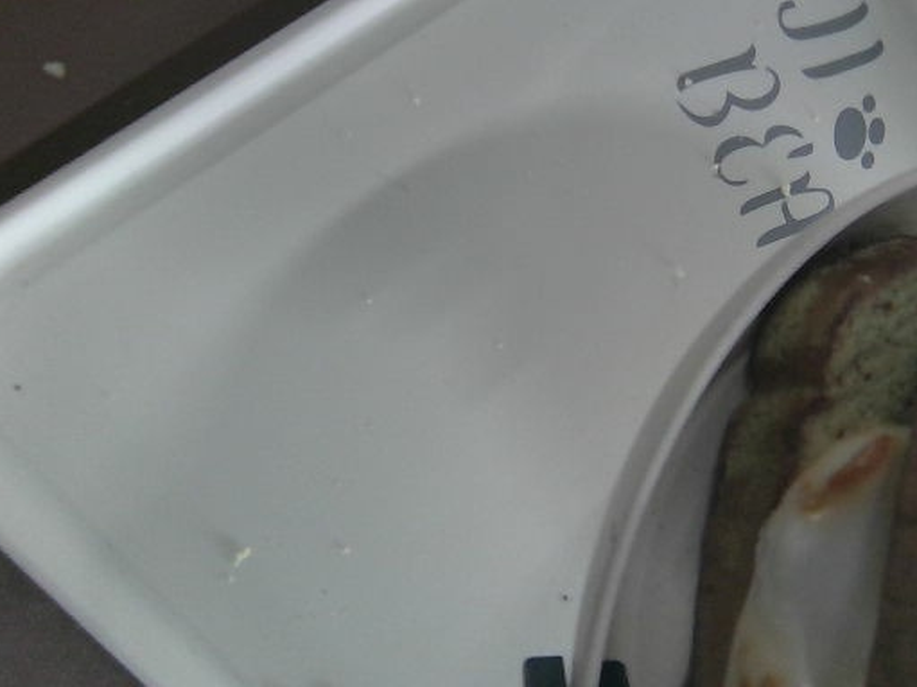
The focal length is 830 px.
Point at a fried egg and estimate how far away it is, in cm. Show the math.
Location: (804, 542)
Opposite edges: (756, 546), (885, 568)
Apparent span = √((885 − 756)² + (568 − 546)²) = 131 px
Actual span ≈ 2.1 cm
Depth = focal length × actual span ÷ apparent span = 830 × 2.1 ÷ 131 = 13.3 cm
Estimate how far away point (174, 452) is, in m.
0.178
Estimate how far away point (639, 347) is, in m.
0.221
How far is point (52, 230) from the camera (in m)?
0.160
